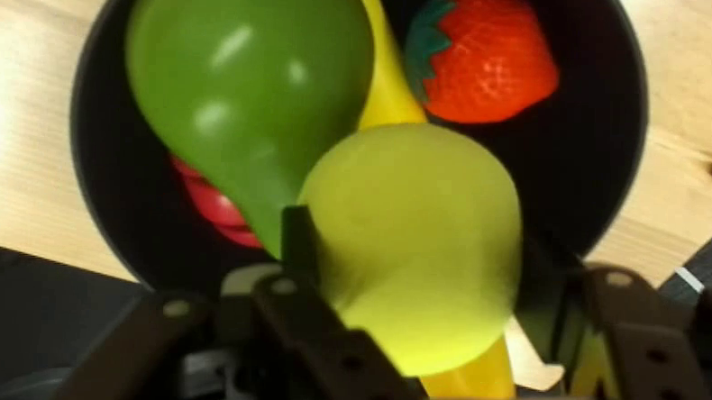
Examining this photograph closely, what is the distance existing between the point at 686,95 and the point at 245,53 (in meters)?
0.204

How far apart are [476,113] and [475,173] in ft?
0.365

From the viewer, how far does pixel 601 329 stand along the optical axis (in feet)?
0.351

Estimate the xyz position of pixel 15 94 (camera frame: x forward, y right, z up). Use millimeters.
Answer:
(273, -144, 45)

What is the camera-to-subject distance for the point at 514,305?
0.517 feet

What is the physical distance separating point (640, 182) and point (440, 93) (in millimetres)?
125

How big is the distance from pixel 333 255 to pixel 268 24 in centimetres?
7.3

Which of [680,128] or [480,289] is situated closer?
[480,289]

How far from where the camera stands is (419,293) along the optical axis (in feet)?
0.488

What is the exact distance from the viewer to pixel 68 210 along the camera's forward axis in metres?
0.312

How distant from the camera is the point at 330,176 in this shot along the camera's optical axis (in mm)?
159

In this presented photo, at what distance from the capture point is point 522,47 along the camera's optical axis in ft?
0.805

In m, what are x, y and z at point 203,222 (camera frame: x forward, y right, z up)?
(0.287, -0.067, -0.010)

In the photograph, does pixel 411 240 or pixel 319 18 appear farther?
pixel 319 18

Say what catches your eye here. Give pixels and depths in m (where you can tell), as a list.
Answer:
- black bowl (600,118)
- yellow-green fruit (413,231): 0.149 m

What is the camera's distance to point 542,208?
269 millimetres

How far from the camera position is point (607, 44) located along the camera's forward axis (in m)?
0.224

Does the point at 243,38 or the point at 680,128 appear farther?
the point at 680,128
